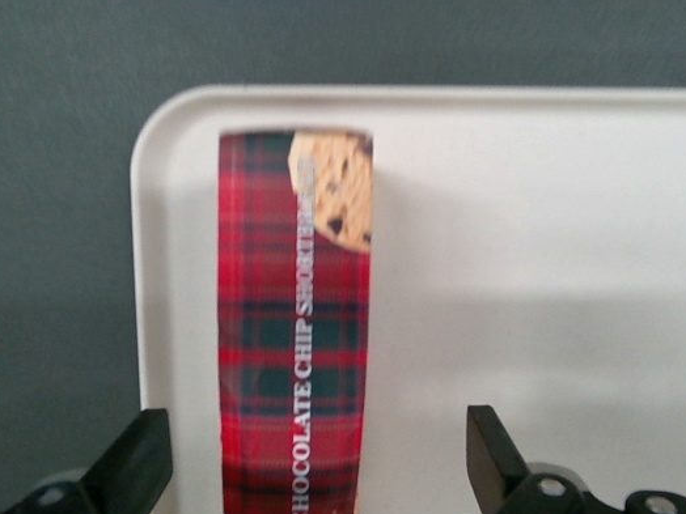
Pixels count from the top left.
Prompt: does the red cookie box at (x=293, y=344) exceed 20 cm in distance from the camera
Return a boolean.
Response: False

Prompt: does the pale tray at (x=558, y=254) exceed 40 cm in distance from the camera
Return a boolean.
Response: False

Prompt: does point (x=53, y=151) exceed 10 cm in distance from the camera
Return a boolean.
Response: True

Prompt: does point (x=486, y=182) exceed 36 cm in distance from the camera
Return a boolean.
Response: False

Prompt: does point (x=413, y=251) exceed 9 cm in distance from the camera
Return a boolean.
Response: True

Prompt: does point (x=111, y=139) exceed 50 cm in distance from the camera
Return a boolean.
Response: False

